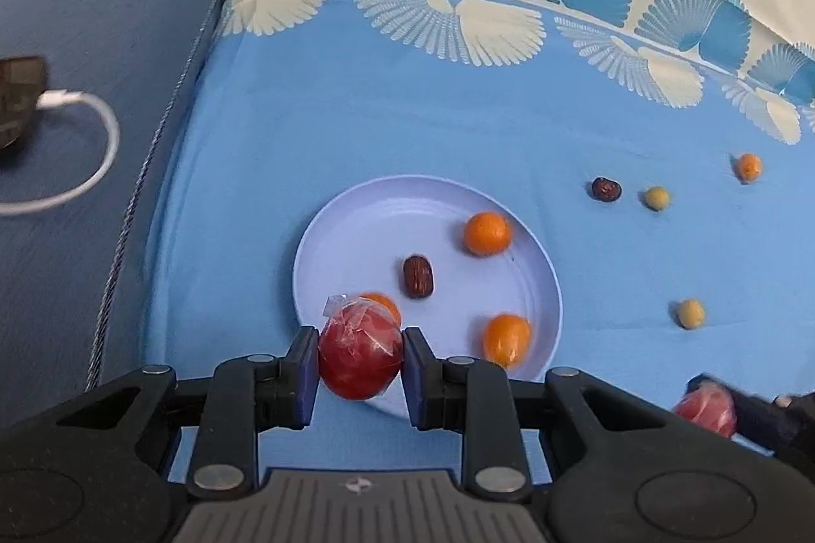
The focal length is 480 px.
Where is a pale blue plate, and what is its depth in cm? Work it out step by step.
Location: (353, 246)
Edges: (303, 233), (560, 299)
Apparent size = √((560 - 303)² + (299 - 233)²) = 265 px
Physical size ≈ 19.9 cm
Depth = focal length × physical size / apparent size = 480 × 19.9 / 265 = 36.0 cm
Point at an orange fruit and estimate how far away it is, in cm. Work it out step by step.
Location: (489, 235)
Edges: (463, 234), (511, 234)
Apparent size = 511 - 463 = 48 px
Physical size ≈ 3.8 cm
Depth = focal length × physical size / apparent size = 480 × 3.8 / 48 = 38.0 cm
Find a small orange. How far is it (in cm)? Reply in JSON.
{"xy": [750, 168], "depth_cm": 47.9}
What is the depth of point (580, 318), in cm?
35.9
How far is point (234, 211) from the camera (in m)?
0.372
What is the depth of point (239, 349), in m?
0.307
